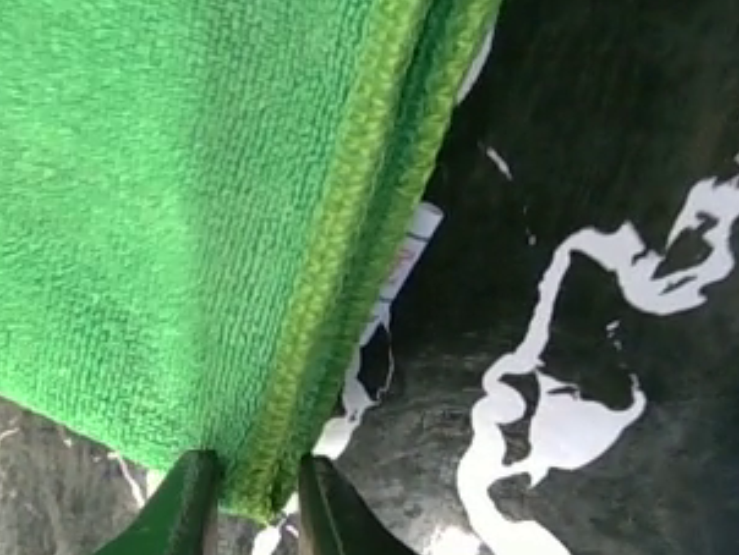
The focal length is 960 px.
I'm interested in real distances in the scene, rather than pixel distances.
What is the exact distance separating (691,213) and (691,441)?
36 millimetres

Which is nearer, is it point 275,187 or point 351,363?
point 275,187

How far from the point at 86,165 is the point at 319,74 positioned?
36 millimetres

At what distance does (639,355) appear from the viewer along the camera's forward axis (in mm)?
140

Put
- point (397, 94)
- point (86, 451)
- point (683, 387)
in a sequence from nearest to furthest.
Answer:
1. point (397, 94)
2. point (683, 387)
3. point (86, 451)

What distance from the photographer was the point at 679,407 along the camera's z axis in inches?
5.61

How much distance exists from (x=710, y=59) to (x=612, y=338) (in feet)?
0.13

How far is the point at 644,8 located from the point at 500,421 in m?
0.06

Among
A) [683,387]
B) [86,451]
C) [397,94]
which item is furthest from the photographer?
[86,451]

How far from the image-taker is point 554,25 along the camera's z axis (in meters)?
0.12

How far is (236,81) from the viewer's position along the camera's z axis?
0.12m

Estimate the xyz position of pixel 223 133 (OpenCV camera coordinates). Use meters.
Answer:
(-0.019, -0.019, 0.127)

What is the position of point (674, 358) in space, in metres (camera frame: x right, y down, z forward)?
(0.042, 0.012, 0.139)

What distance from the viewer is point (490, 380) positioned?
0.15 m

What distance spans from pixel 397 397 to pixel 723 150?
0.06 metres

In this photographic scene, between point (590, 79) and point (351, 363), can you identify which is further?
point (351, 363)

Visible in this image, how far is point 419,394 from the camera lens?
5.94 inches

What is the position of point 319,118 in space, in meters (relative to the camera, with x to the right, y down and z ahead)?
(-0.007, -0.020, 0.124)

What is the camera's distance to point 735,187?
127 millimetres

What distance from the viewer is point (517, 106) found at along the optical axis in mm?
128

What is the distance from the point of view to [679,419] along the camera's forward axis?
0.14m

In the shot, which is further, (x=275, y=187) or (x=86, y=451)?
(x=86, y=451)

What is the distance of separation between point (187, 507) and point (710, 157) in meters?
0.08
